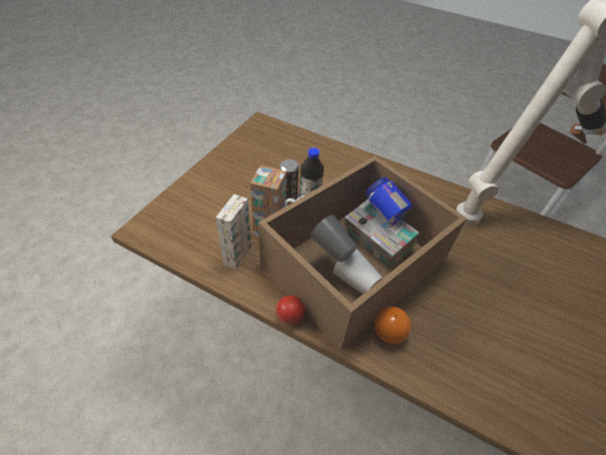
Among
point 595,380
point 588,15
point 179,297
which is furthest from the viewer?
point 179,297

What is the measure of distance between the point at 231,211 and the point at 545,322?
31.68 inches

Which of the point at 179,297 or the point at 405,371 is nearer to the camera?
the point at 405,371

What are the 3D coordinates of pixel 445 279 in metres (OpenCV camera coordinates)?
(0.372, 0.136, 1.046)

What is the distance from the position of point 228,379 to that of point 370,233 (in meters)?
1.01

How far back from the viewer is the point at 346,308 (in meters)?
0.78

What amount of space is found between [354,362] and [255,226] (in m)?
0.43

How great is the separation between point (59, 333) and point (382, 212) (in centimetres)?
156.8

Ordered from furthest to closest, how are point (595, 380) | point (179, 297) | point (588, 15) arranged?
point (179, 297) > point (595, 380) > point (588, 15)

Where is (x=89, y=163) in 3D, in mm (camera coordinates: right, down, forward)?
(-1349, -405, 2523)

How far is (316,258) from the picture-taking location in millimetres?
1065

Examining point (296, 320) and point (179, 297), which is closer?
point (296, 320)

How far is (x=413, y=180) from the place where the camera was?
1303 millimetres

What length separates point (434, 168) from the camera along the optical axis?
2.67 metres

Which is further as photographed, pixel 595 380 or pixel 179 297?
pixel 179 297

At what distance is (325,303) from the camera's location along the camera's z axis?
0.85 m

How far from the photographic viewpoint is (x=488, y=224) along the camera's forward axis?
1.19m

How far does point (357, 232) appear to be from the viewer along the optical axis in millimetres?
1082

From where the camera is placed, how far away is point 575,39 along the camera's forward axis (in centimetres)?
81.9

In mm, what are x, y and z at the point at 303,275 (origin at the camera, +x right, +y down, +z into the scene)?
(1, 104, 865)

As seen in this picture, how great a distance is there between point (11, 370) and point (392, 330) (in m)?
1.65

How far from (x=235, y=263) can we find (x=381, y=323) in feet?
1.27

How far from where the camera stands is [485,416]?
2.695 ft
